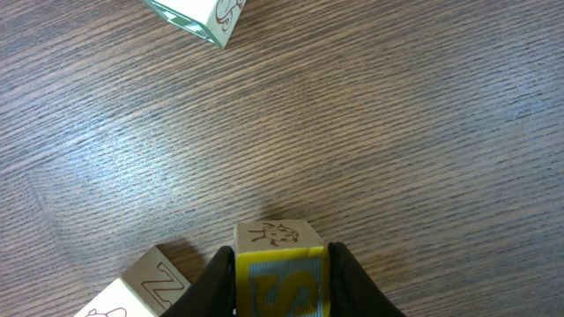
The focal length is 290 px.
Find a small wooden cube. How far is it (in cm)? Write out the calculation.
Location: (280, 247)
Edges: (235, 268), (328, 268)
Apparent size = 328 - 235 = 93 px
Real size ≈ 2.6 cm
Depth = focal length × real size / apparent size = 290 × 2.6 / 93 = 8.1 cm
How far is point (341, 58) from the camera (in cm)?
12.4
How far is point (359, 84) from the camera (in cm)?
12.4
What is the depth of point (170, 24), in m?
0.12
